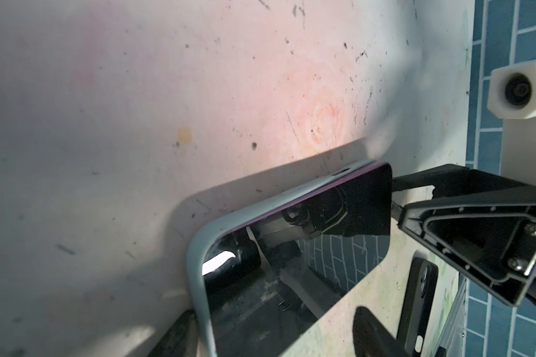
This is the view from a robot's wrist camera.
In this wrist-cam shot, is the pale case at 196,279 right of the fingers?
no
